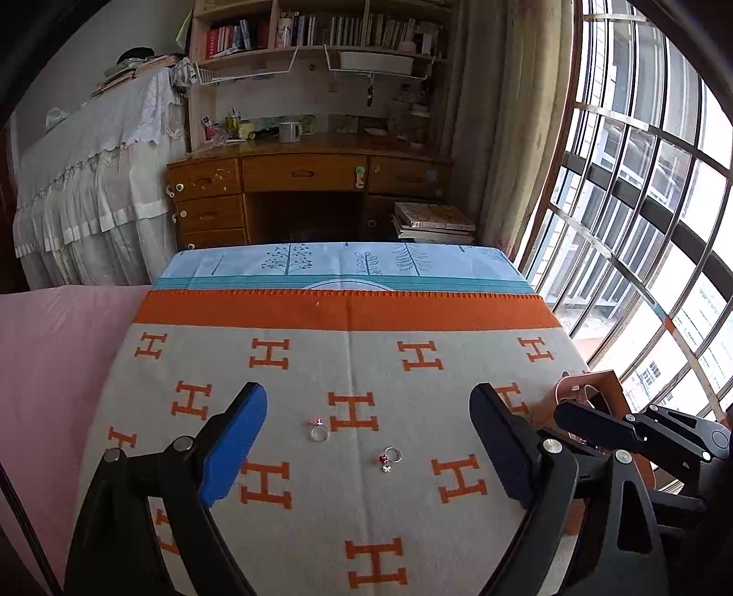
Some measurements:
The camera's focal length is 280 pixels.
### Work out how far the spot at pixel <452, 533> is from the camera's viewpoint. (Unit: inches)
The depth is 6.9 inches.

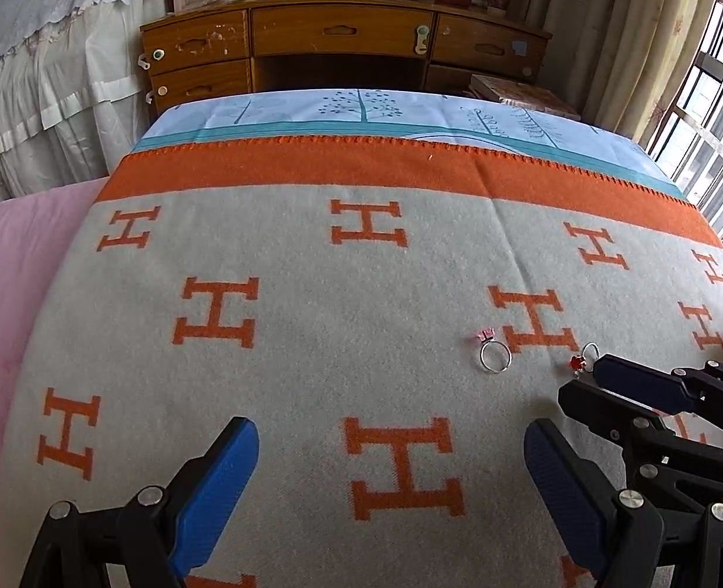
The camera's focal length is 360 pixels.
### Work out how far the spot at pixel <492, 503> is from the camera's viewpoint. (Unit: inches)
The depth is 4.9 inches.

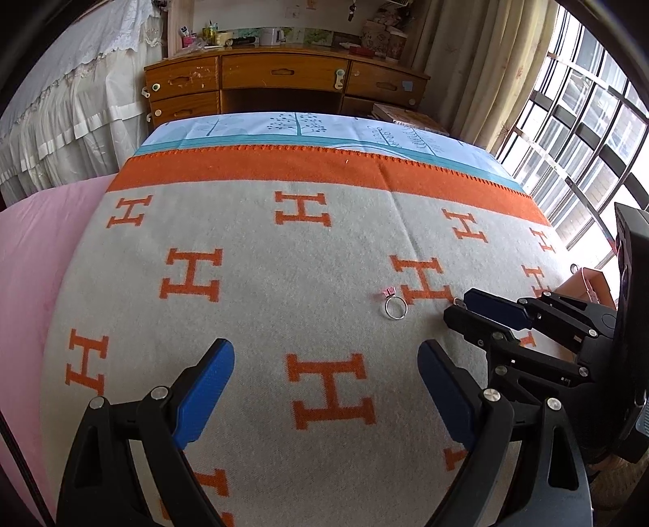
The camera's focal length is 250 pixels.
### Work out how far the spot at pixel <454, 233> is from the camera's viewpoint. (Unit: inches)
The depth is 8.8 inches.

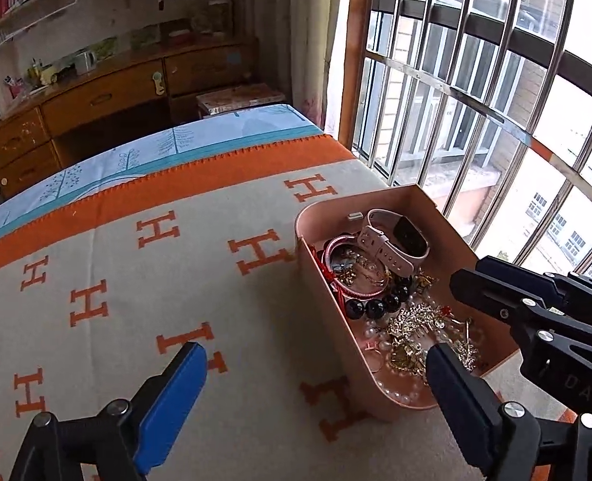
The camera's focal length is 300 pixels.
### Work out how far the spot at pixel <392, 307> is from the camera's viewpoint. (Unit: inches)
The depth is 8.3 inches.

